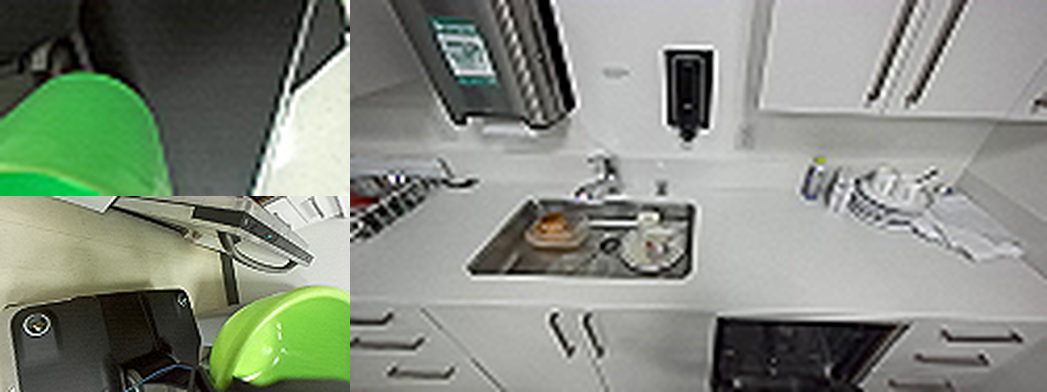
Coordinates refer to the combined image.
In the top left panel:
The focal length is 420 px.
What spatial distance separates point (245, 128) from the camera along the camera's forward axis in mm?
386

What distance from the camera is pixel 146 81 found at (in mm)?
402

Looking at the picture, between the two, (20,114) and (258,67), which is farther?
(258,67)

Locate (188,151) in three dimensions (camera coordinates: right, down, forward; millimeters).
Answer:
(11, 49, 396)

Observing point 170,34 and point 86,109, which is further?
point 170,34

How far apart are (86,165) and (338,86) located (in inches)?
24.26

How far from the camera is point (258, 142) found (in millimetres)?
384

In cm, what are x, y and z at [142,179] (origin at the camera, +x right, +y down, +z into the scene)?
(-1.0, 2.4, 12.7)

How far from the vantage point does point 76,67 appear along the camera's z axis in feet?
1.23

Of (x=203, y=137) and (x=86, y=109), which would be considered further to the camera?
(x=203, y=137)

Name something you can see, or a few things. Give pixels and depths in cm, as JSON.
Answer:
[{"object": "green bowl", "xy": [49, 193], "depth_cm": 16.1}]

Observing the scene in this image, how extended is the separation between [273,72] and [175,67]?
0.09 meters

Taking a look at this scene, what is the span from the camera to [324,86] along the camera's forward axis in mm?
674

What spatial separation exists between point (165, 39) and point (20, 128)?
276 millimetres

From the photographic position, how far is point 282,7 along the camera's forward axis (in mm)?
382

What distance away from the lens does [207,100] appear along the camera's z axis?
15.47 inches

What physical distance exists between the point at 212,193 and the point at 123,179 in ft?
0.94

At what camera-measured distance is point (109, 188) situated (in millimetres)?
108
